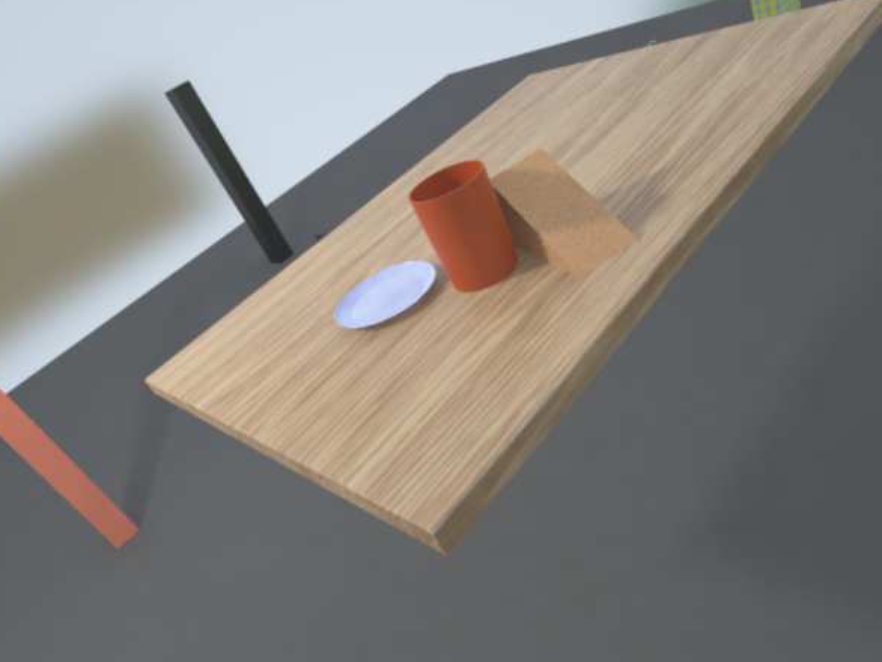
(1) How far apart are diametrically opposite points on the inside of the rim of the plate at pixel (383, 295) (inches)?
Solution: 5.4
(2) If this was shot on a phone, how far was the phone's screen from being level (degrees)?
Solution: 61
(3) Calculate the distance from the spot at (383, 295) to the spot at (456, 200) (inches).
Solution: 7.7
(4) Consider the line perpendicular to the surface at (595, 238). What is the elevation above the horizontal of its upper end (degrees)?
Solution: 58
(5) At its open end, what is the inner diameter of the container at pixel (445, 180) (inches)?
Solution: 3.3
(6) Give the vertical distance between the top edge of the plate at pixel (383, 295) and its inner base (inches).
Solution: 0.3
